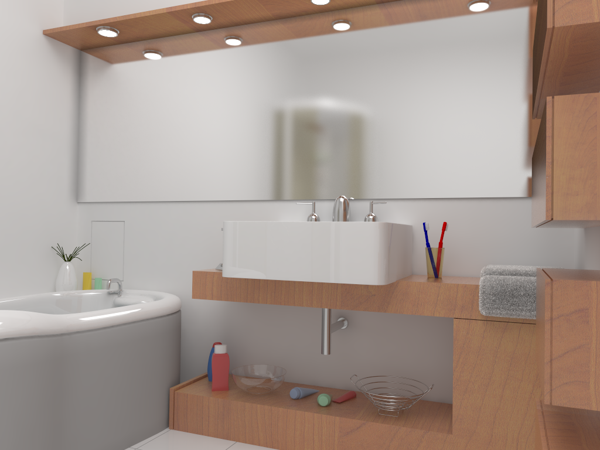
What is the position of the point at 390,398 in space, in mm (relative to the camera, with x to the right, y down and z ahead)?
(394, 754, 2263)

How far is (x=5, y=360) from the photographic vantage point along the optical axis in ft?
4.75

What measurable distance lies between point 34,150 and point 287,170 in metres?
1.37

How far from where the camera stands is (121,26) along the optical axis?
2.66 metres

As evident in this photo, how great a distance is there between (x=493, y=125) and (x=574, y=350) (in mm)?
1358

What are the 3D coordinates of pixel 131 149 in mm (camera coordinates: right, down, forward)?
(-930, -416, 2868)

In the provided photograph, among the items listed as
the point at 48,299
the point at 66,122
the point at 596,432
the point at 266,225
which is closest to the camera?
the point at 596,432

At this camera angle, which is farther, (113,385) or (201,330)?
(201,330)

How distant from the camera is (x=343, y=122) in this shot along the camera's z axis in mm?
2406

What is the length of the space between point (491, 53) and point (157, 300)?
1.91 m

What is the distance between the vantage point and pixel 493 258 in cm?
215

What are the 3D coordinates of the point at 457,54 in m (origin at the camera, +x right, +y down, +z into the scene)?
(0.67, -0.73, 2.22)

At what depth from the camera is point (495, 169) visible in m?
2.15

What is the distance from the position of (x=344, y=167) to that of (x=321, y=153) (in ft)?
0.44

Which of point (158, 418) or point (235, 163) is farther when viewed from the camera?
point (235, 163)

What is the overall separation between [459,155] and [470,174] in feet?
0.30

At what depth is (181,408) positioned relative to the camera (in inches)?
90.2

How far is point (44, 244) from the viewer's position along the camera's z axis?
280 centimetres

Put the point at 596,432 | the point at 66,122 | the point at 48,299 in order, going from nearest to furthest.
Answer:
the point at 596,432 → the point at 48,299 → the point at 66,122

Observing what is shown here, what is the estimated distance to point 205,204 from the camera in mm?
2688

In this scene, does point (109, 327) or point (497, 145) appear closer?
point (109, 327)

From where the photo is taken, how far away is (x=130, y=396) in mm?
2111

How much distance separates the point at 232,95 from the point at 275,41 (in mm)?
341
